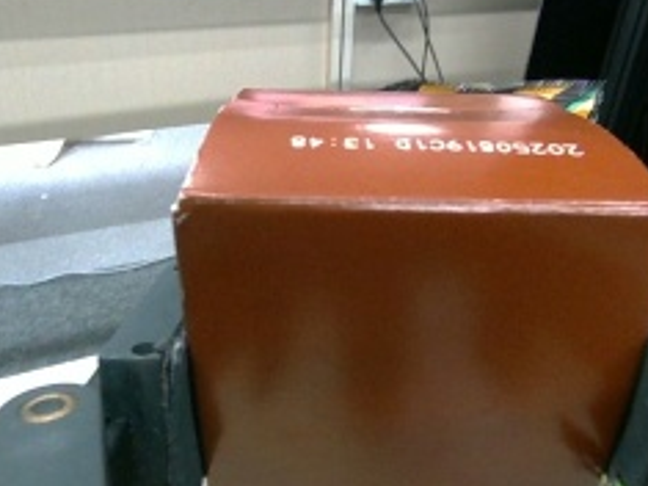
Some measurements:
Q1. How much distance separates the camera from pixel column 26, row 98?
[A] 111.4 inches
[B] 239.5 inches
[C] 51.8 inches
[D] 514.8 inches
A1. [C]

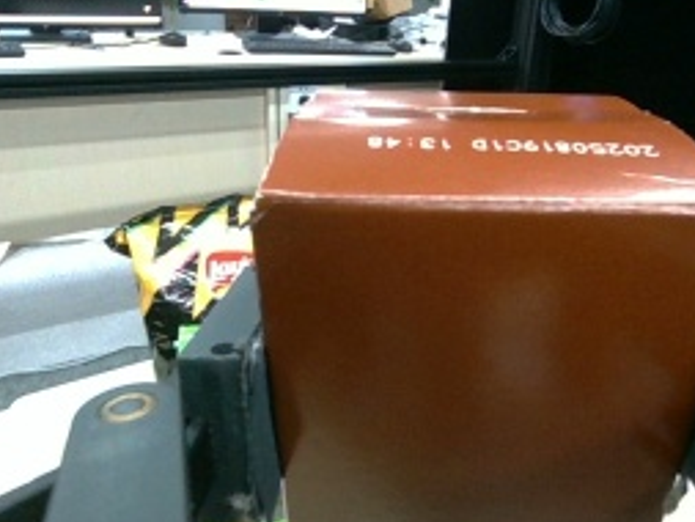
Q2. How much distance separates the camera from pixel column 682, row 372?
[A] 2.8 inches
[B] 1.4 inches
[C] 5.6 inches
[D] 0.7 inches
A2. [A]

